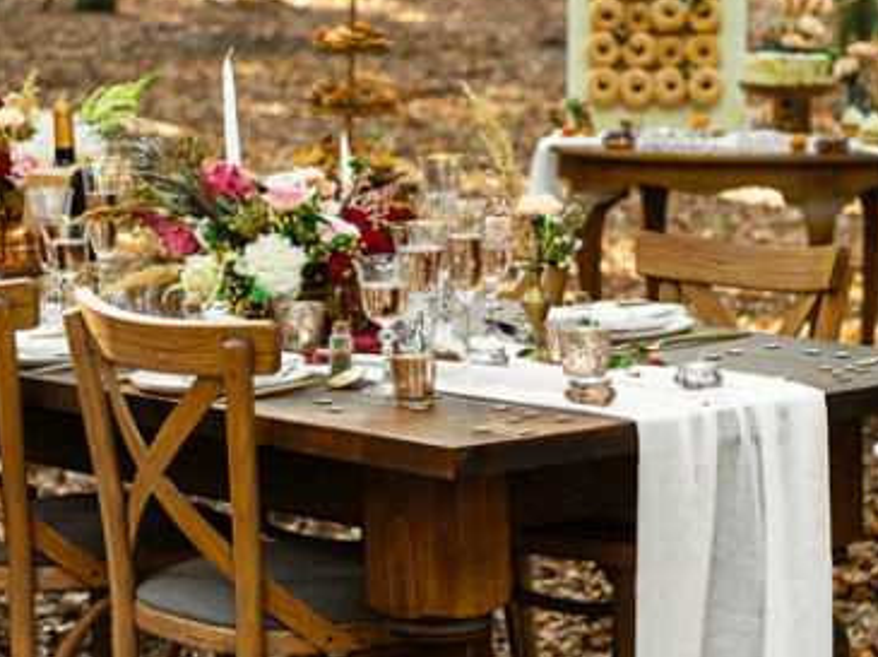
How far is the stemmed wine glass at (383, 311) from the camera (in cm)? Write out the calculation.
Edges: (363, 256), (392, 392)
True size: about 22.2 cm
Size in pixels = sqrt((392 - 363)^2 + (392 - 256)^2) = 139 px
Focal length: about 1900 px
Depth = focal length * true size / size in pixels = 1900 * 22.2 / 139 = 303.5 cm
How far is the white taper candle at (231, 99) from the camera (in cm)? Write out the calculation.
Edges: (229, 49), (235, 165)
True size: about 22.0 cm
Size in pixels = sqrt((235 - 229)^2 + (165 - 49)^2) = 116 px
Depth = focal length * true size / size in pixels = 1900 * 22.0 / 116 = 360.3 cm
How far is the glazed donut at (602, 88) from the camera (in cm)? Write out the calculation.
Edges: (602, 67), (602, 105)
True size: about 14.1 cm
Size in pixels = 105 - 67 = 38 px
Depth = focal length * true size / size in pixels = 1900 * 14.1 / 38 = 705.0 cm
